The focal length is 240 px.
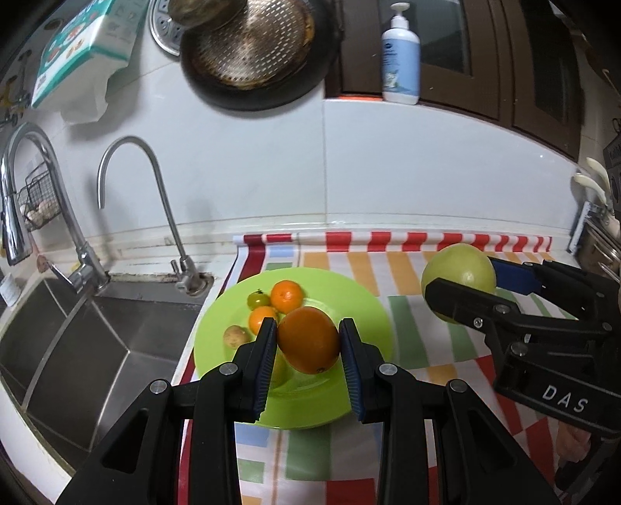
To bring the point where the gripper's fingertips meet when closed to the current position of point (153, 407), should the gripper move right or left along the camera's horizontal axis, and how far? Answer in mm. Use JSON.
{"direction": "left", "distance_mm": 48}

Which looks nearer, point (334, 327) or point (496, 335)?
point (496, 335)

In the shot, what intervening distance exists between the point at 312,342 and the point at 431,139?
0.36 meters

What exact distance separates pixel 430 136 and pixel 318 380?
37.2 centimetres

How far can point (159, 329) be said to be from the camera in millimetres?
302

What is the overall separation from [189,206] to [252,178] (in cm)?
13.2

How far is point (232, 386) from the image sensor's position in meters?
0.07

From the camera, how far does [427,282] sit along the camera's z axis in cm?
13.0

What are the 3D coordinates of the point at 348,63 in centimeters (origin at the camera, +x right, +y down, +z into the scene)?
(6.8, -33.5, 29.1)

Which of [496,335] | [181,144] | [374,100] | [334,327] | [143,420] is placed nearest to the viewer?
[143,420]

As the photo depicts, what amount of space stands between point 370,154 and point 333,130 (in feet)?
0.22

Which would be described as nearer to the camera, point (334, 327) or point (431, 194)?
point (334, 327)

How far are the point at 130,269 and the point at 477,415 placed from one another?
56.2 cm

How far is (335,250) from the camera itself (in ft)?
1.32

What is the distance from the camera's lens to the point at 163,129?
0.30 metres

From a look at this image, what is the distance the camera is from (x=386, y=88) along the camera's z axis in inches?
11.09

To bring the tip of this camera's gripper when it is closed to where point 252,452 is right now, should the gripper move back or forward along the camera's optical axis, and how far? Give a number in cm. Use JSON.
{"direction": "forward", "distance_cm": 2.7}

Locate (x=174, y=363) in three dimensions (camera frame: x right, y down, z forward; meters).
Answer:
(-0.171, 0.127, 0.254)

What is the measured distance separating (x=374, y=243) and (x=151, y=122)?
445 millimetres

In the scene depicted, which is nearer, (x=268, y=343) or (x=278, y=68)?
(x=268, y=343)

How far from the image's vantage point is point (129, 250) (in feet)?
1.40

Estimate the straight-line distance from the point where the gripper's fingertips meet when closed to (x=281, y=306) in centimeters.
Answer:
14.9

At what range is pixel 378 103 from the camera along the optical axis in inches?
10.97

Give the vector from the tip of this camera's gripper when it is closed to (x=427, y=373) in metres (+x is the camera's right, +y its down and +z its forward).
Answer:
(0.128, 0.082, 0.083)

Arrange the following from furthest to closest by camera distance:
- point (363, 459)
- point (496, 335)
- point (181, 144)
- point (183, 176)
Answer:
point (183, 176)
point (181, 144)
point (363, 459)
point (496, 335)

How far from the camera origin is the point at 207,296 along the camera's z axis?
1.100 ft

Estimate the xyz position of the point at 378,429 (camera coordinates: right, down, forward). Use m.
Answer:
(0.064, 0.150, 0.172)
